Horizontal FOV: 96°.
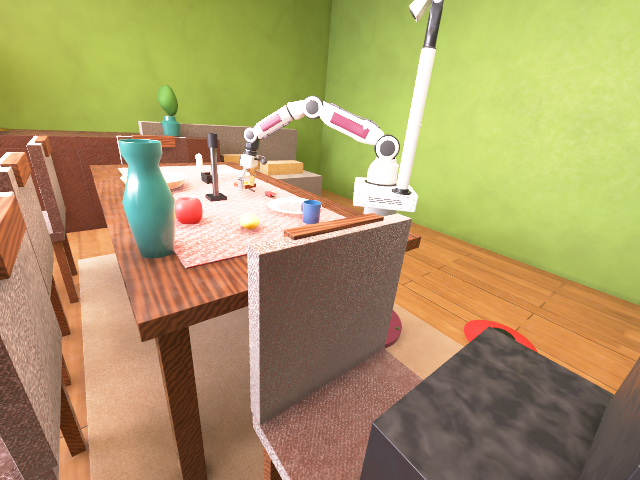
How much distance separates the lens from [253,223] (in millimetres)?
1045

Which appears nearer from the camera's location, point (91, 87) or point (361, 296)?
point (361, 296)

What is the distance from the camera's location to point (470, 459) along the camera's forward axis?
443mm

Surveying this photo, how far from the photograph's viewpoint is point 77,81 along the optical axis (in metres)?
2.848

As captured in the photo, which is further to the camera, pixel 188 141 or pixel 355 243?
pixel 188 141

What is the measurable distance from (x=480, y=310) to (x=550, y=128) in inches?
69.32

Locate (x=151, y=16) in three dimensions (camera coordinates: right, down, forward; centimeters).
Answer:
(-176.0, -233.4, 301.5)

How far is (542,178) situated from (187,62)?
154.41 inches

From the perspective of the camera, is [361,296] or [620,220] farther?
[620,220]

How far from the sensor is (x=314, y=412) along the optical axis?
2.423ft

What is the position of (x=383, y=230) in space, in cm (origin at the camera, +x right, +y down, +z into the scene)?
(15.9, -2.4, 72.4)

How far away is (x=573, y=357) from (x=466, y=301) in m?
0.642

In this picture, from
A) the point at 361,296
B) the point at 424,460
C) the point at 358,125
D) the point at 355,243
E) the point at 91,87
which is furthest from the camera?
the point at 91,87

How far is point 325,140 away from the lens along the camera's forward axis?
4815 millimetres

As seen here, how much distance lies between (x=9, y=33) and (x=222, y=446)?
12.220ft

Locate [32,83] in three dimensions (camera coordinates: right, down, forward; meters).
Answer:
(-2.661, -1.448, 2.672)

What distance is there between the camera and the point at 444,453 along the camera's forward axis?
448 mm

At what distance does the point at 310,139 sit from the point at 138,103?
2421 millimetres

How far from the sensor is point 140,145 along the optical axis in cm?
71.8

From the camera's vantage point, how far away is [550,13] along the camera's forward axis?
7.764ft

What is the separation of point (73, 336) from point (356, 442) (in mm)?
1627

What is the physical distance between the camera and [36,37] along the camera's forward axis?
2.591 meters

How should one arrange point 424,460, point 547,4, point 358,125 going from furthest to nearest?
point 547,4
point 358,125
point 424,460
